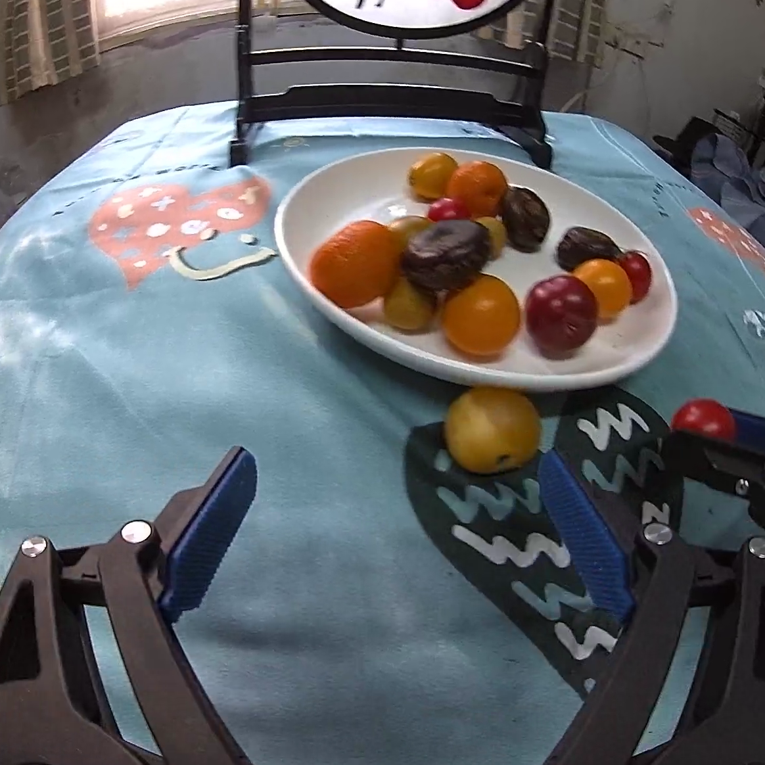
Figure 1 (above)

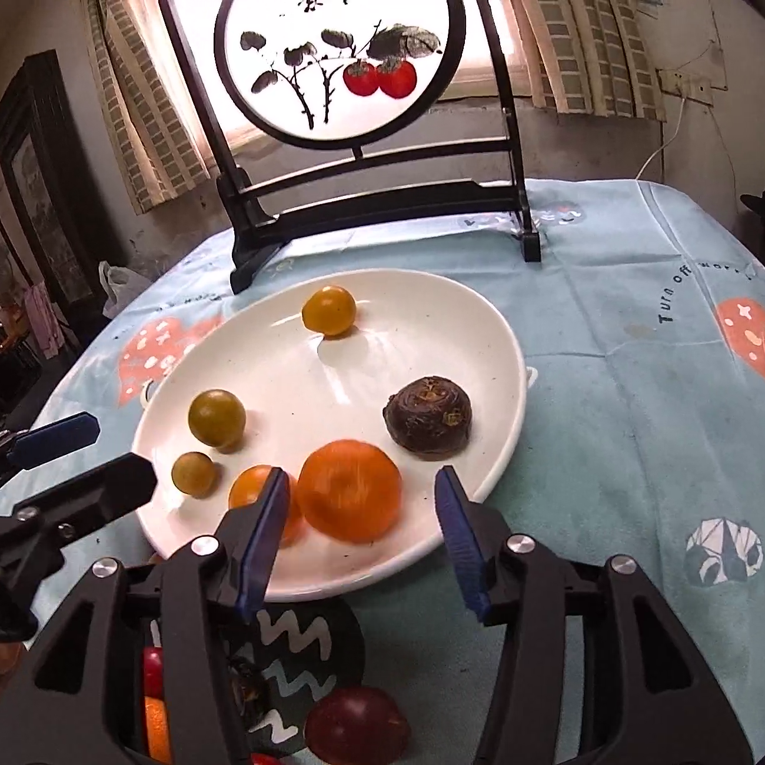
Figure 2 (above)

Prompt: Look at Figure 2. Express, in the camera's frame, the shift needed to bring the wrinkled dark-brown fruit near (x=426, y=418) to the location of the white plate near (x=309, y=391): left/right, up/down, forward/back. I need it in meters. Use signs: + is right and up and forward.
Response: [-0.068, +0.011, +0.075]

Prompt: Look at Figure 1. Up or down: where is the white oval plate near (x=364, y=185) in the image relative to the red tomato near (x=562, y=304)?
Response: up

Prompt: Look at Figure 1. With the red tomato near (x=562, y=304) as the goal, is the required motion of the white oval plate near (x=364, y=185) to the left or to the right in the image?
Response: right

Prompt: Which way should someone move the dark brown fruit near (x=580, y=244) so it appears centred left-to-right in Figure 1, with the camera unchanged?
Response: left

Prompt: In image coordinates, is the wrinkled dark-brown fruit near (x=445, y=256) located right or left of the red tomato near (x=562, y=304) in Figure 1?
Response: left

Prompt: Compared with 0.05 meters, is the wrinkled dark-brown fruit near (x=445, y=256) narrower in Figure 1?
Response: yes

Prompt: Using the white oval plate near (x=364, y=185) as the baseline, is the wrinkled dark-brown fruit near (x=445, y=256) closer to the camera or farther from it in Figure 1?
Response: closer

